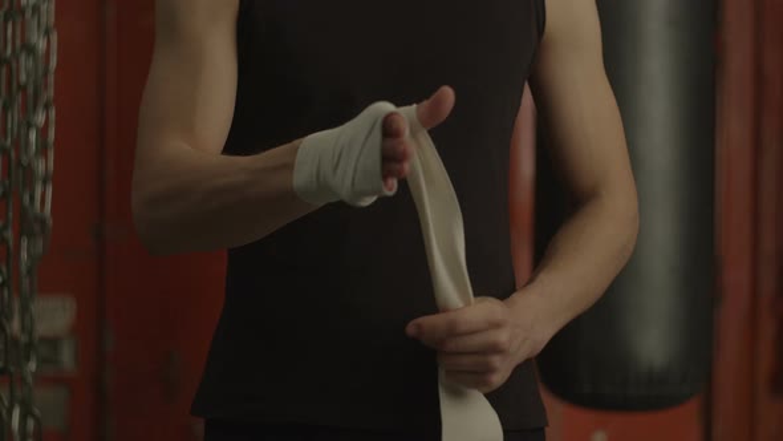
From where the picture was taken, point 451,371 is about 202 centimetres away.
The picture puts the white hand wrap @ 344,161 at a depth of 183 centimetres.
The camera's distance to point 495,268 comes out to 216 centimetres.
